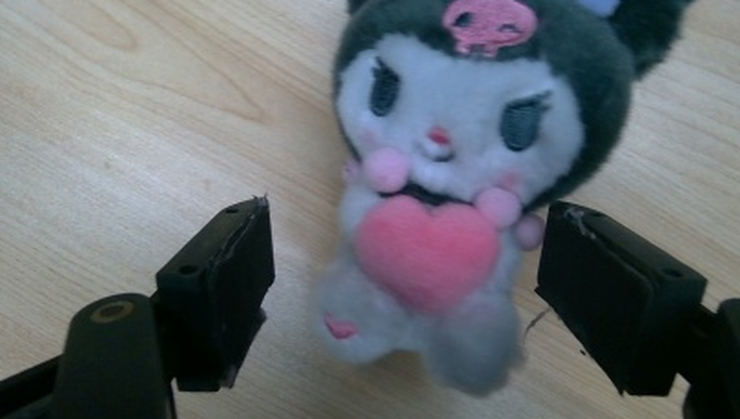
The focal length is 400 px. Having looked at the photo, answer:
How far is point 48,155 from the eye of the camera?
134mm

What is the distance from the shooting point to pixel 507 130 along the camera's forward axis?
0.278ft

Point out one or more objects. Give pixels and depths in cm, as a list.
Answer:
- small plush toy (452, 173): 9.0 cm

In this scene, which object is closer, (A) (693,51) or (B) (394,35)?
(B) (394,35)

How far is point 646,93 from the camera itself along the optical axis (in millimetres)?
129

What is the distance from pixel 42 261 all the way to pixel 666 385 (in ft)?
0.588

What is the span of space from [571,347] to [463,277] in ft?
0.259

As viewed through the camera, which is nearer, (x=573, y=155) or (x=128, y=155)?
(x=573, y=155)

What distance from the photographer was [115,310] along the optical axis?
0.064m

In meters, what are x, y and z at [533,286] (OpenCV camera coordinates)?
(0.056, 0.027, 0.136)

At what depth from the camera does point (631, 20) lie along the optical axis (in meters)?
0.089

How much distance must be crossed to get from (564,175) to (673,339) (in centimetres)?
3.7

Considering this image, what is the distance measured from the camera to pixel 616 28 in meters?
0.089

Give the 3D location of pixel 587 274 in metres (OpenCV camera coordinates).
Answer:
(0.044, 0.013, 0.080)

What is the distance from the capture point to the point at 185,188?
0.134 m

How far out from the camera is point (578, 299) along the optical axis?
0.083m

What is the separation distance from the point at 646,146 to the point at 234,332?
0.449 ft

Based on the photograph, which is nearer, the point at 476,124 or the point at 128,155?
the point at 476,124
